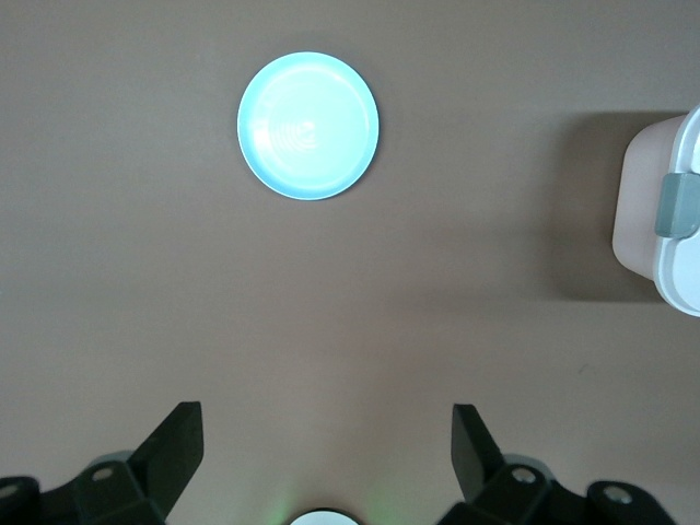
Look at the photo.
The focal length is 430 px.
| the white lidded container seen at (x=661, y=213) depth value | 43 cm |
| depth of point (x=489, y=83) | 55 cm |
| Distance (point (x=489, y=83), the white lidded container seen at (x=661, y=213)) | 26 cm |
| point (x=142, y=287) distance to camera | 62 cm |
